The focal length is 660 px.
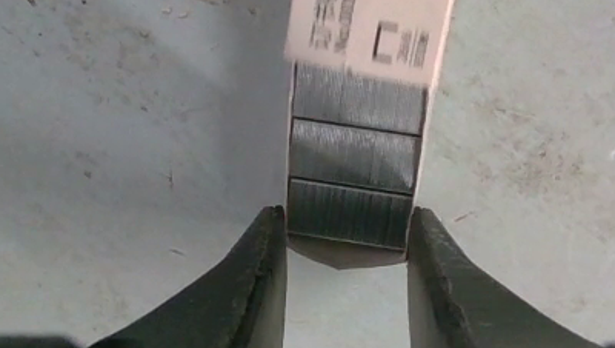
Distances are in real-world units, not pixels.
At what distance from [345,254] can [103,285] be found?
0.064 meters

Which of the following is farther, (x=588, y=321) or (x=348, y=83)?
(x=588, y=321)

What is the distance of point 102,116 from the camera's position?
15.5 cm

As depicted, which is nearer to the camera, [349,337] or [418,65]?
[418,65]

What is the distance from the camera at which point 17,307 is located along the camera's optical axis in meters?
0.175

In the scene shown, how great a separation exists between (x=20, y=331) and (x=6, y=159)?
4.6 centimetres

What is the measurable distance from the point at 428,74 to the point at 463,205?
0.038 metres

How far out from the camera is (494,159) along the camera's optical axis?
0.474ft

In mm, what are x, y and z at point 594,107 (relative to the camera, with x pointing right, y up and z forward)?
(62, 14, 138)

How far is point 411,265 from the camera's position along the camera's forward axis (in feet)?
0.421

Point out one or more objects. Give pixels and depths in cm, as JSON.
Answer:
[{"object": "staples", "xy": [354, 157], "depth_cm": 13.4}]

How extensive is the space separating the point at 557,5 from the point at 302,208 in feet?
0.223

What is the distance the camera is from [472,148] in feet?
0.474

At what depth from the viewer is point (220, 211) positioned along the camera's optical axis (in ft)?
0.519

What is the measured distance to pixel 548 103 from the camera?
0.456ft

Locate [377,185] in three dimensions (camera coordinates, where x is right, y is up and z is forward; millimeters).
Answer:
(15, -2, 135)

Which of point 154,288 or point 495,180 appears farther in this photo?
point 154,288

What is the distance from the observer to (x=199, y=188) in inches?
6.18
